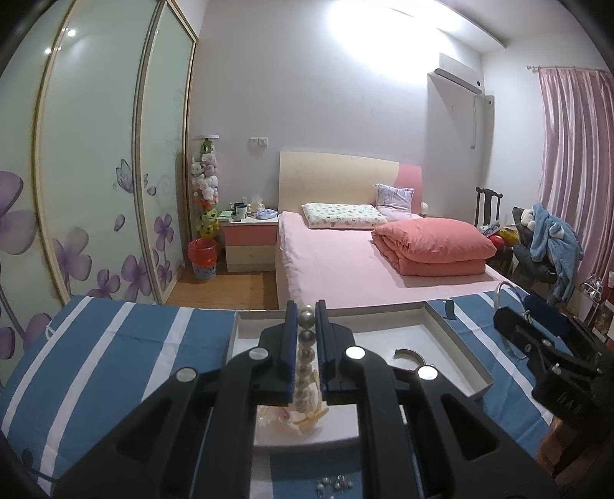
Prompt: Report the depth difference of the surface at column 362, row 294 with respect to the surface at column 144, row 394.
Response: approx. 0.83 m

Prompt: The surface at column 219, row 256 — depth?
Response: approx. 2.07 m

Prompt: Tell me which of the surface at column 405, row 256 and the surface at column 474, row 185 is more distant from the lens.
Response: the surface at column 474, row 185

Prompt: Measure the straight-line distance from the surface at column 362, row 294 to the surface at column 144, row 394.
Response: approx. 0.95 m

